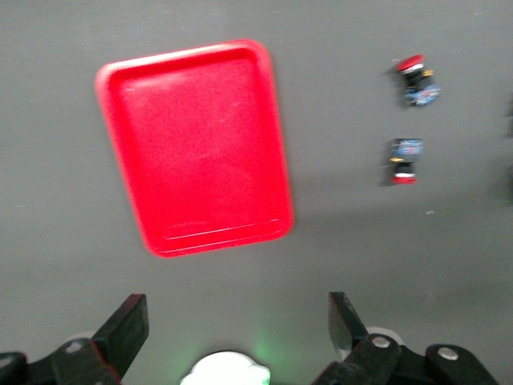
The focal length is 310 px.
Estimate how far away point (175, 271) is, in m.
0.602
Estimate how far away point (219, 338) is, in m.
0.655
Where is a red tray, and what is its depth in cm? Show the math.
Pixel: (191, 114)
Edge pixels: (179, 51), (215, 248)
Size in the image = sqrt((215 - 179)^2 + (248 - 51)^2) = 200 px
True size: about 33.3 cm
Depth = focal length * true size / size in the image = 310 * 33.3 / 200 = 51.6 cm
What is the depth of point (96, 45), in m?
0.476
